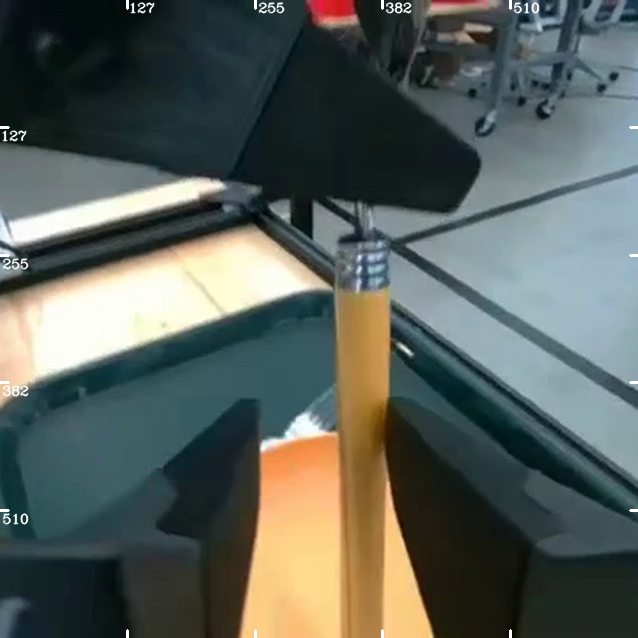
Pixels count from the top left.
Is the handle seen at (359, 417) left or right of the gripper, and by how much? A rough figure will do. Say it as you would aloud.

eight millimetres to the right

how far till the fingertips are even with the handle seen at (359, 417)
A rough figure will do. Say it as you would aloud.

six millimetres

